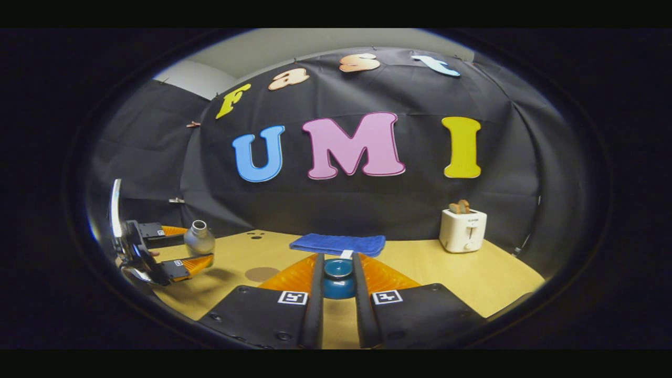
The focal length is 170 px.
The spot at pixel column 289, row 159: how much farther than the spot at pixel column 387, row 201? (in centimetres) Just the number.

9.1

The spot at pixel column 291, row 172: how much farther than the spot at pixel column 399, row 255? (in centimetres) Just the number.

21.8

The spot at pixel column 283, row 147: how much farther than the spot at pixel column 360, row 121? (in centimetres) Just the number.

11.5

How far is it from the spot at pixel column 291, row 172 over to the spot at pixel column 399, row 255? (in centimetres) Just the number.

55.5

